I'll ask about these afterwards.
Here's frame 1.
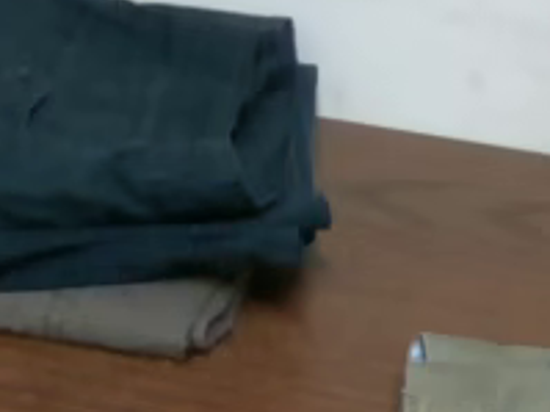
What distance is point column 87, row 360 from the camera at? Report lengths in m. Its depth is about 0.388 m.
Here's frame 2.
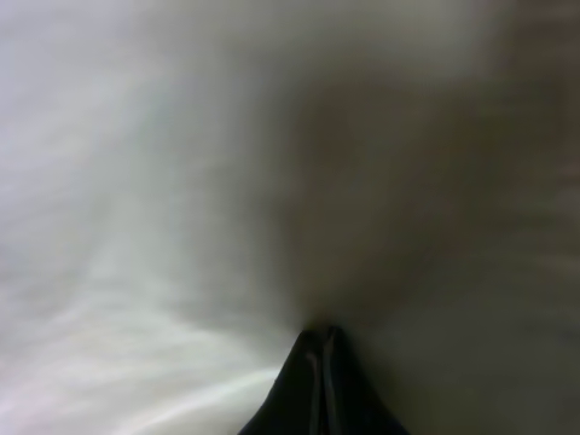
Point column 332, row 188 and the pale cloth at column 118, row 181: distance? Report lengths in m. Estimated: 0.054 m.
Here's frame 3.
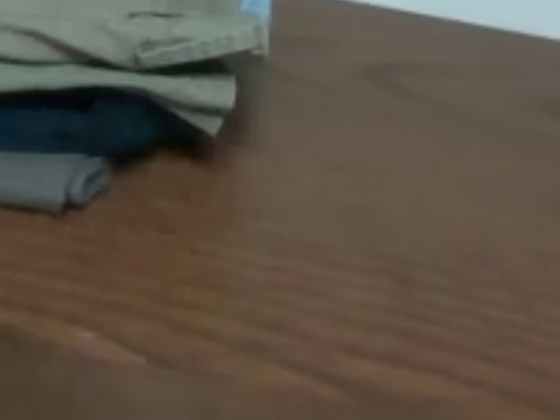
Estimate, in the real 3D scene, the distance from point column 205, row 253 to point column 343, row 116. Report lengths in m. Approximately 0.142 m.
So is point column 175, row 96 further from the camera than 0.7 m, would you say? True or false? False.
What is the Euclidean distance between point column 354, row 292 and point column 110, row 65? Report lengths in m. I'd say 0.135 m.
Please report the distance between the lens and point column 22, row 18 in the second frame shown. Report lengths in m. Looks like 0.095 m.
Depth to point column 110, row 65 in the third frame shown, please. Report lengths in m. Somewhere near 0.359 m.
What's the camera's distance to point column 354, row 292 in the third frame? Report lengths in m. Around 0.378 m.
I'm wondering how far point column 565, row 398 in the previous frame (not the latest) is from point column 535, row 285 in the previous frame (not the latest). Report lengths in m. I'd say 0.031 m.
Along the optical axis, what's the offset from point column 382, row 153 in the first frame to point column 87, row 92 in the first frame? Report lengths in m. Depth difference is -0.083 m.
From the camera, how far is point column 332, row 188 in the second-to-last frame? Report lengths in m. The depth is 0.090 m.
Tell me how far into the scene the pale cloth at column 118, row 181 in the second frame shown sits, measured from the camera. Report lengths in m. It's roughly 0.101 m from the lens.
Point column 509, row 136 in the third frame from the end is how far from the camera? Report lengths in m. Depth: 0.582 m.
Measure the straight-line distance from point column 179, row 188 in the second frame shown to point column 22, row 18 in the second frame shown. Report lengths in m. Somewhere around 0.053 m.
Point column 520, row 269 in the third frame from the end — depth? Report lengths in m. The camera is 0.464 m from point column 520, row 269 in the third frame from the end.
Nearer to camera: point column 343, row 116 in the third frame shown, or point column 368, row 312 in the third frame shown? Closer: point column 368, row 312 in the third frame shown
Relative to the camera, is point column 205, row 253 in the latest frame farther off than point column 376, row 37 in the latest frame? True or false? False.
